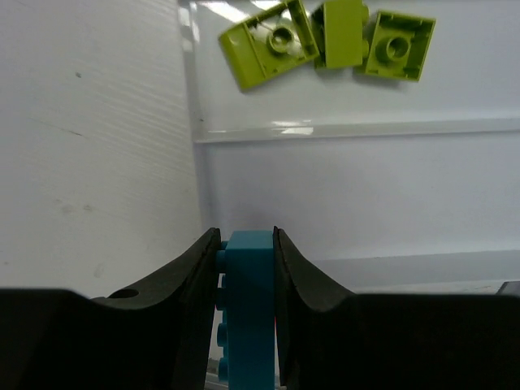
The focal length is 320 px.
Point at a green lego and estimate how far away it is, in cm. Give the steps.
Pixel: (270, 44)
Edge pixels: (229, 62), (309, 25)
Apparent size = √((309 - 229)² + (62 - 25)²) = 88 px
Physical size ≈ 4.7 cm
Depth = focal length × physical size / apparent size = 320 × 4.7 / 88 = 17.1 cm
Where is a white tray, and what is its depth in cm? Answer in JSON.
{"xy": [466, 91], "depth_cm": 19.6}
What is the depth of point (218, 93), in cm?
19.1
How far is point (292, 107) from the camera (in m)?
0.196
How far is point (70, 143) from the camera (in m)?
0.201
